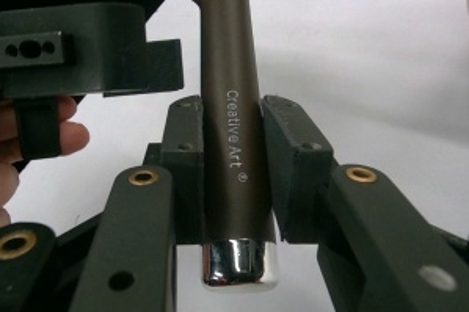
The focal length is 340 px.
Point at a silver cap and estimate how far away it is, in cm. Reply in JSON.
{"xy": [239, 259], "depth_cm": 7.9}
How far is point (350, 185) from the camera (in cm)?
6.7
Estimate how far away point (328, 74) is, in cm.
22.5
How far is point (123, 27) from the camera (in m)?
0.09
